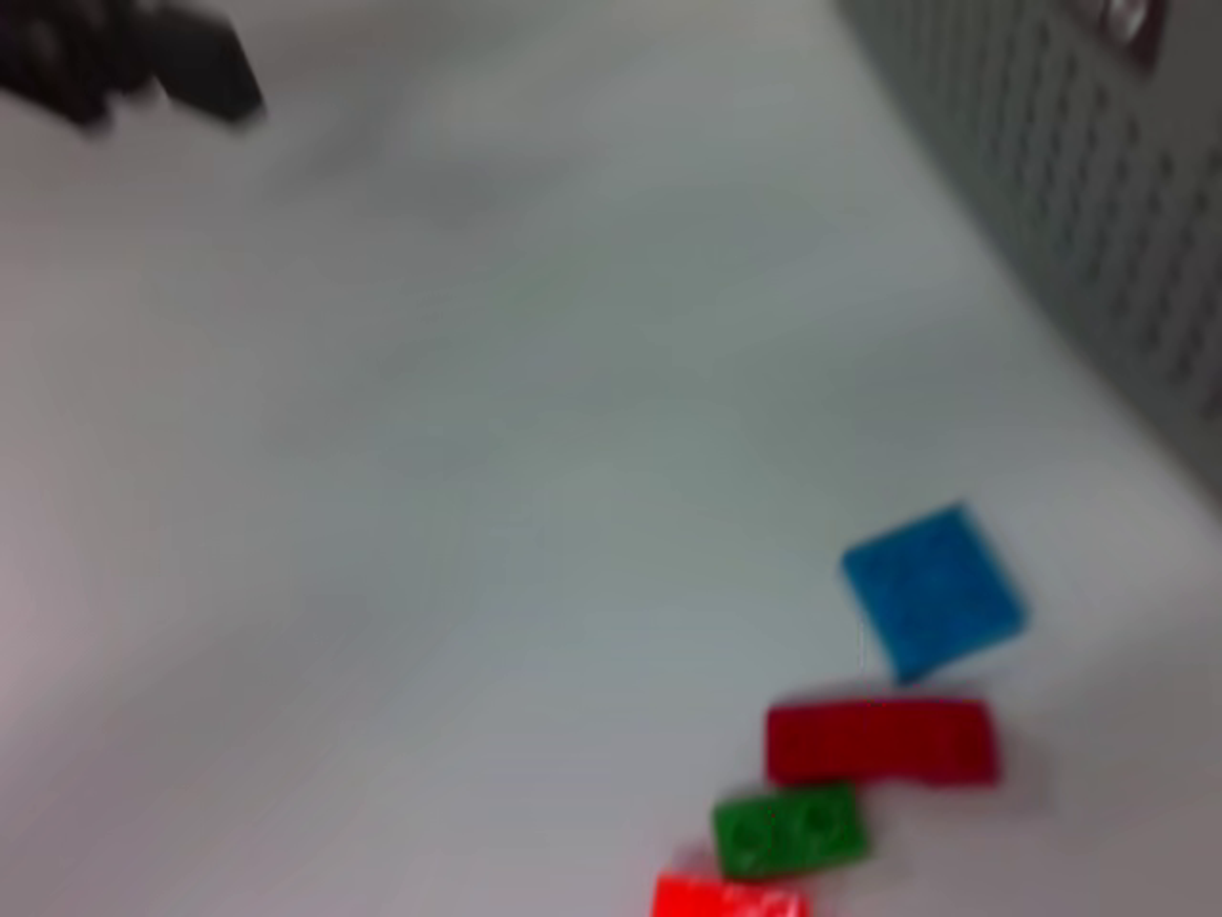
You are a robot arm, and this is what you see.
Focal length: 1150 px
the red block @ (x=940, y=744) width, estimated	1.7 centimeters
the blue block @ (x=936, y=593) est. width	3.1 centimeters
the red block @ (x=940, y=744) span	4.9 centimeters
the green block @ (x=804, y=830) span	3.1 centimeters
